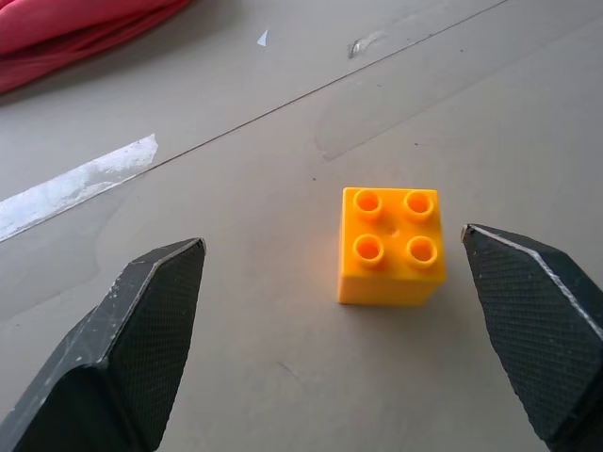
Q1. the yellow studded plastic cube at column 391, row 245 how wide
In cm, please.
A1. About 3.0 centimetres.

